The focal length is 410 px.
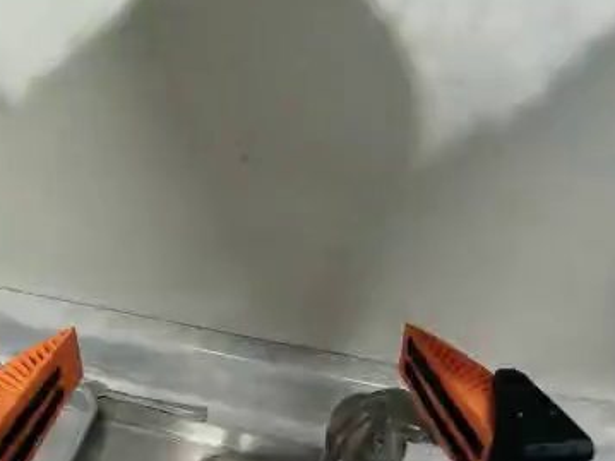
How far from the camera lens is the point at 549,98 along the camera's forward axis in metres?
0.22

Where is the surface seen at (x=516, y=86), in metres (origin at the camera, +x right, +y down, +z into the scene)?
(0.098, -0.069, 0.219)

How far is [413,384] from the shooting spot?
18.0 cm

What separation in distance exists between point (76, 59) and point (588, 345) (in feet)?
1.35

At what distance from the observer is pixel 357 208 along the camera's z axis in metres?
0.28

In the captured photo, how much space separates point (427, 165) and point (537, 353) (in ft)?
0.69

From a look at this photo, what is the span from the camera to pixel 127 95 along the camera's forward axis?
0.778 feet

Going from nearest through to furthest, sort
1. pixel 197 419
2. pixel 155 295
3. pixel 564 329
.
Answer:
pixel 564 329, pixel 155 295, pixel 197 419

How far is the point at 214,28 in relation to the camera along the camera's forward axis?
0.21 meters

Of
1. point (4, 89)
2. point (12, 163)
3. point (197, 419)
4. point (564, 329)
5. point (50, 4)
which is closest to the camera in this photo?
point (50, 4)

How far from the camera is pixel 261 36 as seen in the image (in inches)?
8.26

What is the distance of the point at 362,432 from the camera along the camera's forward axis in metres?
0.25

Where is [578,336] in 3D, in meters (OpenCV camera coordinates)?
(0.198, 0.080, 0.341)

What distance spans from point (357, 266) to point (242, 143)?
0.420 ft

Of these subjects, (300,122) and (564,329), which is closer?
(300,122)

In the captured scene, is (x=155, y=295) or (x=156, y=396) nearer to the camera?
(x=155, y=295)

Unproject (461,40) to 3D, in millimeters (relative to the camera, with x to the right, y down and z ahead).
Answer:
(69, -87, 206)

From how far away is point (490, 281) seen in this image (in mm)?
312

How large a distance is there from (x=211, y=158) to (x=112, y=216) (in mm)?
111

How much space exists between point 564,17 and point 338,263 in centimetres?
18.6

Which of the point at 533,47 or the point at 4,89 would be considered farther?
the point at 4,89

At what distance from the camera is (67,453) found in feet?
1.19

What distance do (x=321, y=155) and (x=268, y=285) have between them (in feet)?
0.44
